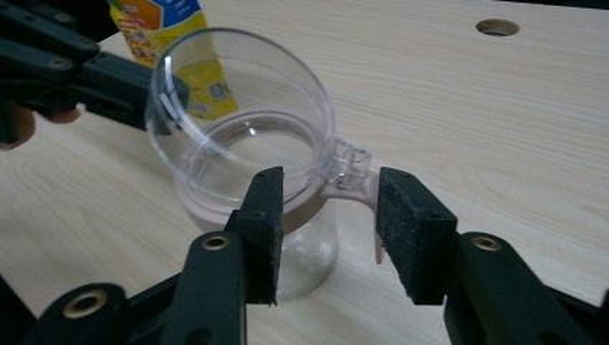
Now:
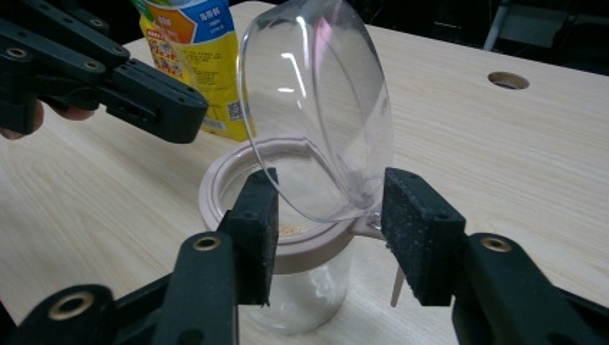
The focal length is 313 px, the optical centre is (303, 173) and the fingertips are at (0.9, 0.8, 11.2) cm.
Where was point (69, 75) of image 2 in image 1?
[35, 76]
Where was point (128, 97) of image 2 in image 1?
[102, 92]
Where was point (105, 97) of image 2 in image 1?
[78, 94]
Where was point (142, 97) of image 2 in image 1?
[117, 90]
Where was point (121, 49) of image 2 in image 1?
[90, 43]
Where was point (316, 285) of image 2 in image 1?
[307, 251]
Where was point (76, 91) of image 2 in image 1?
[47, 92]
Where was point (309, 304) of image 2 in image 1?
[301, 269]
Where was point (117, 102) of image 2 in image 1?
[92, 99]
